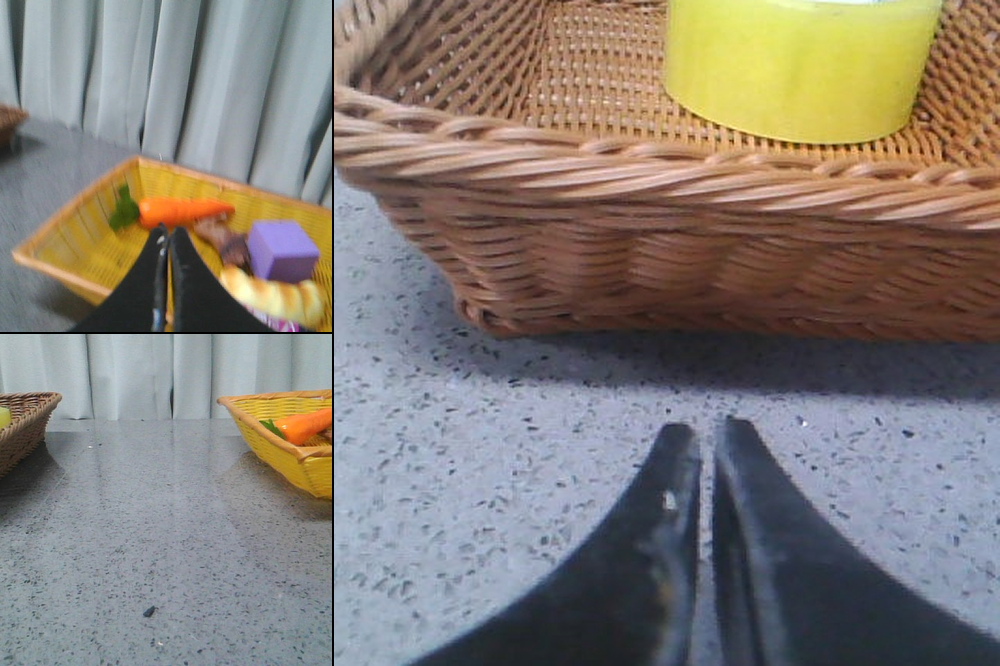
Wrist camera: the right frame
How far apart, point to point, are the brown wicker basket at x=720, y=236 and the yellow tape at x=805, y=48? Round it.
The straight-line distance between the brown wicker basket at x=720, y=236 and the yellow tape at x=805, y=48 is 6 in.
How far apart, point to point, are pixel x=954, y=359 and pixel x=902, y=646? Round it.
The straight-line distance between pixel x=954, y=359 and pixel x=902, y=646 is 7 in.
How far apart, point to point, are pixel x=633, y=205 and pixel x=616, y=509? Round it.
The straight-line distance between pixel x=633, y=205 and pixel x=616, y=509 is 3 in.
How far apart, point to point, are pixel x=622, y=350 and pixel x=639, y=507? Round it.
The straight-line distance between pixel x=622, y=350 and pixel x=639, y=507 is 5 in.
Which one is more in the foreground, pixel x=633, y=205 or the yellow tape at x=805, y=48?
Looking at pixel x=633, y=205 and the yellow tape at x=805, y=48, what sits nearer the lens is pixel x=633, y=205.
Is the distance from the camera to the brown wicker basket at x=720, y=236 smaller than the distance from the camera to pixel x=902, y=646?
No
